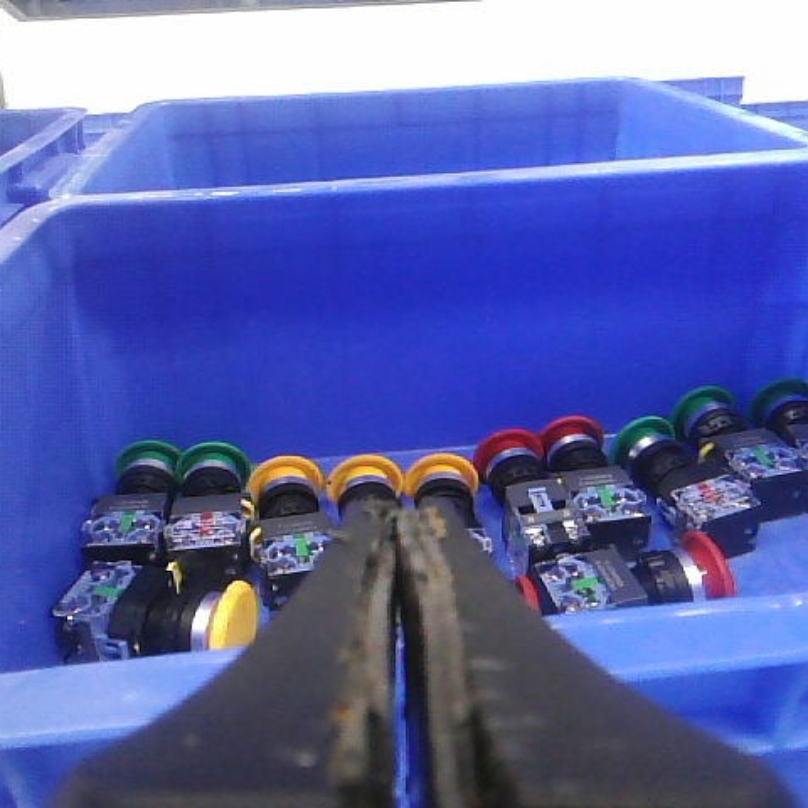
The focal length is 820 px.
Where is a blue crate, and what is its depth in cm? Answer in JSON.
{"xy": [288, 138], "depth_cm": 71.9}
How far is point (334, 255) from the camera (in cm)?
42.2
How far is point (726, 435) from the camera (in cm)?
43.4
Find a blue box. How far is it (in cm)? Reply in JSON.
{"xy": [327, 320], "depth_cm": 43.7}
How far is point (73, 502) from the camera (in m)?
0.38
